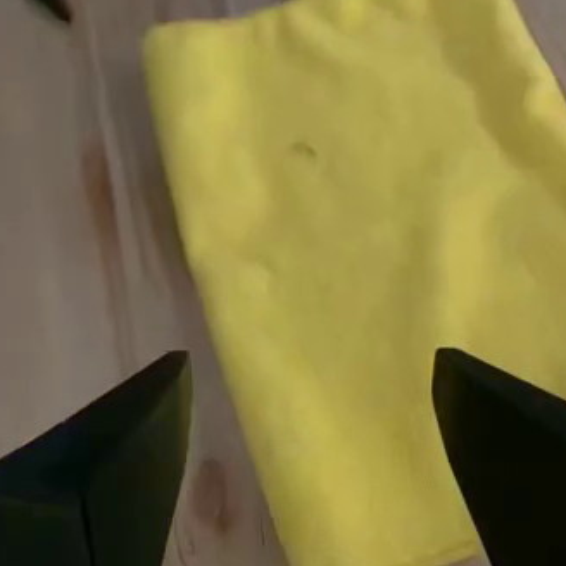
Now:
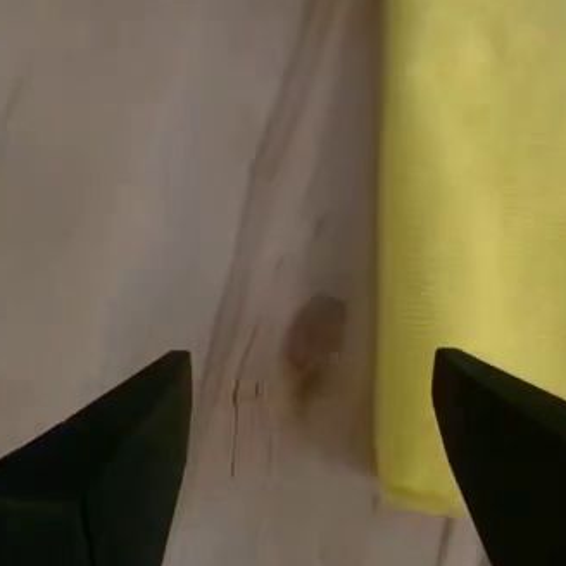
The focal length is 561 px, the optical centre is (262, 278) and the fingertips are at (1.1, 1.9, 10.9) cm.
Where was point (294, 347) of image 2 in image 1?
[199, 502]
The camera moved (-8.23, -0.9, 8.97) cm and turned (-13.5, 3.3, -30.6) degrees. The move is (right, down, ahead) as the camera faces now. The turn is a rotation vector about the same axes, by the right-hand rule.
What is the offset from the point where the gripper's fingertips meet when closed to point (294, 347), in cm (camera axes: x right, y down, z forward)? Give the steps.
Match in image 1: (199, 502)
Lens distortion: small
Corrected for the turn = (199, 502) rotated by (13.5, -3.3, 30.6) degrees = (104, 300)
Parallax in x = 104 - 294 = -190 px
Pixels from centre = 104 - 262 = -158 px
Depth = (focal length * move right - pixels from centre * move ahead) / parallax = (561 * (-8.23) - (-158) * 8.97) / (-190) = (-4617.03 - (-1417.26)) / (-190) = -3199.77 / (-190) = 16.8 cm
Right of the camera = (x - centre x) * depth / focal length = (294 - 262) * 16.8 / 561 = 1.0 cm
Down from the camera = (y - centre y) * depth / focal length = (347 - 278) * 16.8 / 561 = 2.1 cm
Offset = (right, down, depth) - fingertips = (1.0, 2.1, 16.8) - (1.1, 1.9, 10.9) = (-0.1, 0.2, 5.9) cm
Would the fingertips close on that exact spot? no
